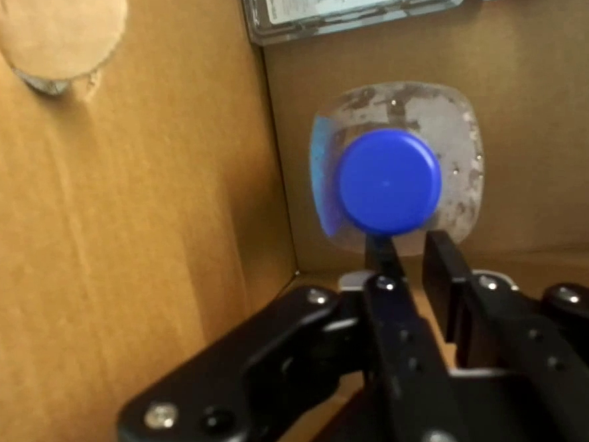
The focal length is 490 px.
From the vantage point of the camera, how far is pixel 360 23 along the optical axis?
0.282m

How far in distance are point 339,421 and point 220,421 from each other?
0.021m

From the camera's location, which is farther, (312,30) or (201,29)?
(312,30)

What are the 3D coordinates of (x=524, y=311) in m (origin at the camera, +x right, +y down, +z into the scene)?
(0.052, 0.021, 0.108)

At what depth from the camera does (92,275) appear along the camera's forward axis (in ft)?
0.443

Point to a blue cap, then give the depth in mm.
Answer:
(389, 181), 150 mm

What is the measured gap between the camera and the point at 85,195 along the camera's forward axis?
137 mm

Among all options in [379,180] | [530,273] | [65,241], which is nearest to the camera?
[65,241]

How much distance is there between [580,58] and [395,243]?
186mm

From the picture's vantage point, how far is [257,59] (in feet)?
0.984

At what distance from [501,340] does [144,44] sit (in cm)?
15.2

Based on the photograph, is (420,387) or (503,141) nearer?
(420,387)

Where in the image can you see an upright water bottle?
(458, 152)

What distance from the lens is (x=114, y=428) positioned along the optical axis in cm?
8.0

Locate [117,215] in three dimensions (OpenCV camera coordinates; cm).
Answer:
(-5.3, -0.2, 15.0)

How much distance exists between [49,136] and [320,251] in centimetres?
21.1

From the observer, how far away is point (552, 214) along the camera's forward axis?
0.283 meters

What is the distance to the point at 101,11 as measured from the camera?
0.396 ft

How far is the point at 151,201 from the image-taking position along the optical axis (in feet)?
0.552

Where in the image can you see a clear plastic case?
(355, 2)
